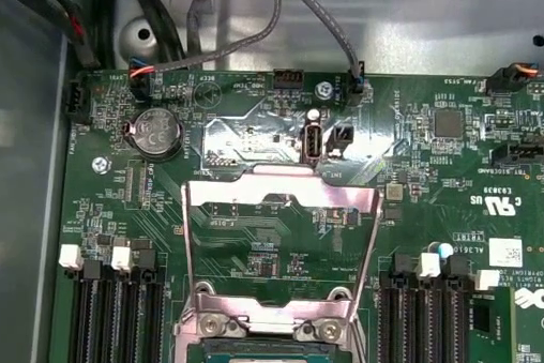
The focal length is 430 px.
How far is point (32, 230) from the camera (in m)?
0.166
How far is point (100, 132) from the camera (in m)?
0.185
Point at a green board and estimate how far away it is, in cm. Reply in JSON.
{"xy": [275, 250], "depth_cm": 17.5}
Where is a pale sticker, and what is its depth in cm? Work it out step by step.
Pixel: (503, 250)
Edge pixels: (489, 252), (522, 252)
Span in the image = 522 - 489 = 33 px
Physical span ≈ 1.3 cm
Distance = focal length · physical span / span in the image = 430 · 1.3 / 33 = 16.9 cm
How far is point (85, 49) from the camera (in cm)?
17.7
